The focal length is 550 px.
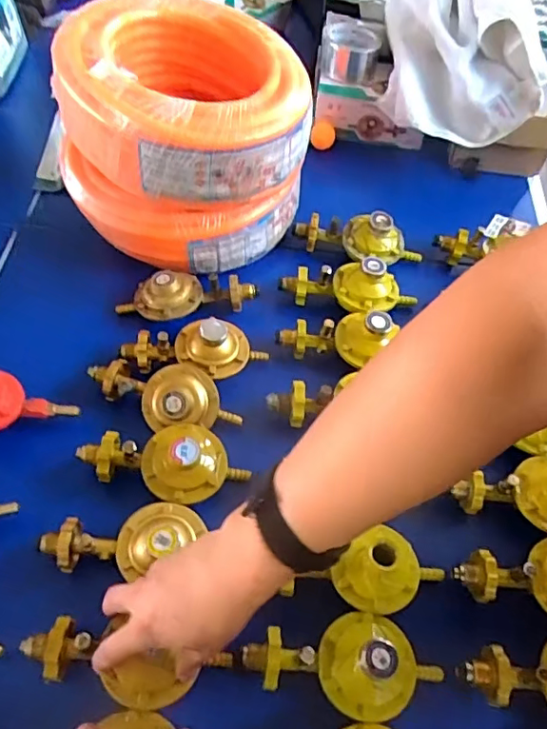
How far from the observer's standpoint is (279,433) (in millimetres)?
609

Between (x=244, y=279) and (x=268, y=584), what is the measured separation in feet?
1.469

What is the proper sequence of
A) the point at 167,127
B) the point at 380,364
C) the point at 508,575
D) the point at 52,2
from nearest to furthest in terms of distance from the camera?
1. the point at 380,364
2. the point at 508,575
3. the point at 167,127
4. the point at 52,2

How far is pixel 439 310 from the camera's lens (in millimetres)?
280

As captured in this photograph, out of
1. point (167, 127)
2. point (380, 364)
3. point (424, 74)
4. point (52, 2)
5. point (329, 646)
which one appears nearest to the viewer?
point (380, 364)

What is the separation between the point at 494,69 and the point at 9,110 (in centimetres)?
79.6

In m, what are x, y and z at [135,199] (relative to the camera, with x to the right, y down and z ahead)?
(-0.158, -0.188, 0.646)

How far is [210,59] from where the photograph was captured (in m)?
0.711

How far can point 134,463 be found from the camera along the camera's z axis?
0.554 metres

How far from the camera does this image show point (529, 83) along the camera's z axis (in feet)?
2.599

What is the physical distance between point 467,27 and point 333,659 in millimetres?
853

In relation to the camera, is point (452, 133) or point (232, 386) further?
point (452, 133)

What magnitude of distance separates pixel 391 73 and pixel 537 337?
2.342ft

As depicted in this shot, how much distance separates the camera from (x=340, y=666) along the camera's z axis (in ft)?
1.420

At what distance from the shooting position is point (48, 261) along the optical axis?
80.0 cm

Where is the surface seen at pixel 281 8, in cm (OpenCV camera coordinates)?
(1.4, -63.0, 102.0)

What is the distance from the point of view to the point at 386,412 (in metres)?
0.287

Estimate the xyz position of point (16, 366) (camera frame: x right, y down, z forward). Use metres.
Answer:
(-0.354, 0.005, 0.762)

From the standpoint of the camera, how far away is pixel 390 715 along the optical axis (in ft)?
1.396

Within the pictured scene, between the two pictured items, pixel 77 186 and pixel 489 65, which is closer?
pixel 77 186

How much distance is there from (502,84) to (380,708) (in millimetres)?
809

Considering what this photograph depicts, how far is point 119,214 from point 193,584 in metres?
0.462

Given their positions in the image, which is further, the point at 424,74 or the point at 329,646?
the point at 424,74
